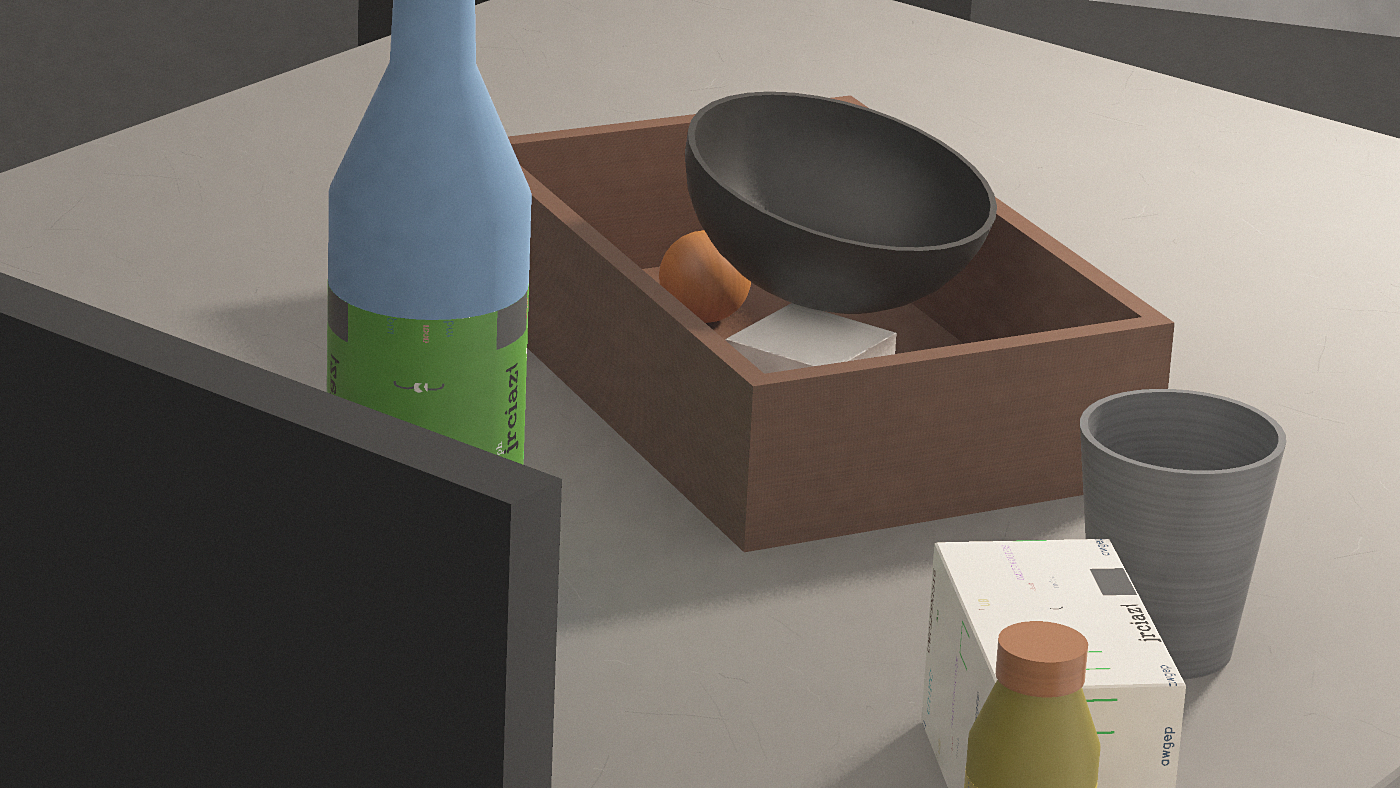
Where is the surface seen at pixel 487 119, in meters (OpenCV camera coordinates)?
(-0.079, -0.102, 1.527)

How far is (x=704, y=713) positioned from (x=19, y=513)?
0.487 metres

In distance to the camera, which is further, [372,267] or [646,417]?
[646,417]

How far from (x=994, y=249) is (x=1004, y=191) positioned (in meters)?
0.236

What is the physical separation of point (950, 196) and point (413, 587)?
83.1 centimetres

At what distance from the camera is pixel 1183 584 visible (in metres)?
1.594

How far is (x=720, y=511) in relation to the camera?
5.642 ft

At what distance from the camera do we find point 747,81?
2238 millimetres

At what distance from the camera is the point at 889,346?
5.834ft

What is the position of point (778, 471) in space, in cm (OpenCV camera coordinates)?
(3.2, 3.2, 169.6)

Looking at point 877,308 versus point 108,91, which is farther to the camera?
point 108,91

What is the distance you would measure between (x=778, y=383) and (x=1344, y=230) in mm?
497

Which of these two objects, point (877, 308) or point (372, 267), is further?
point (877, 308)

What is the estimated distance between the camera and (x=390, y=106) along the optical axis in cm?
151.9

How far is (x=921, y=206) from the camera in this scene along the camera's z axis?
73.05 inches

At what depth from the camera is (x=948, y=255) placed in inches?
69.58

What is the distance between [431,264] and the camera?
59.85 inches
